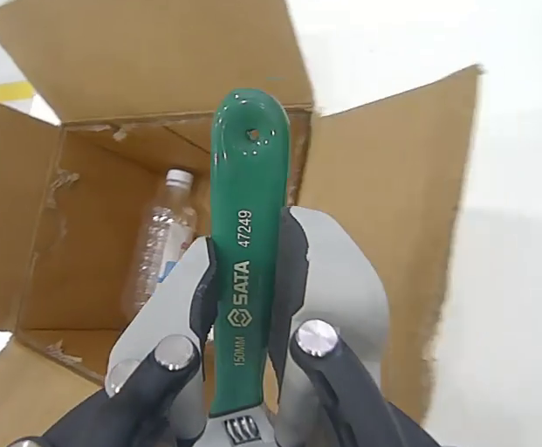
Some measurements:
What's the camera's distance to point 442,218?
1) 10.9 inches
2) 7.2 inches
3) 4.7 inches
2)
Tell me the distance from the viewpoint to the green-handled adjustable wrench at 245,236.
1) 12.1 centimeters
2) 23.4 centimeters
1)
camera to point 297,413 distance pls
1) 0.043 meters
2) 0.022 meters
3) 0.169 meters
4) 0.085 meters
4)
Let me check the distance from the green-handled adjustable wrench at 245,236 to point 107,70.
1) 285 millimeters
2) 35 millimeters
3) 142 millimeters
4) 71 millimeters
1)
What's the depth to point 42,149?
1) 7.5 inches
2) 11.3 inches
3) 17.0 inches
3)
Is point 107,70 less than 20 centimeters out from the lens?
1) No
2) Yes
1)
